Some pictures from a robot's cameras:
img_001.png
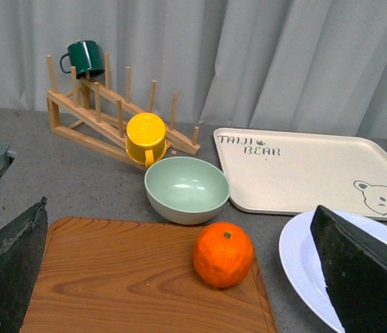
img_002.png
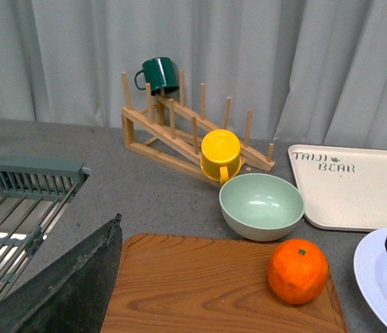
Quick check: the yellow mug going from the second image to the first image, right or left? left
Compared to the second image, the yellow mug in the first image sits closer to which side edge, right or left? left
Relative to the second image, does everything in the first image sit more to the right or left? left
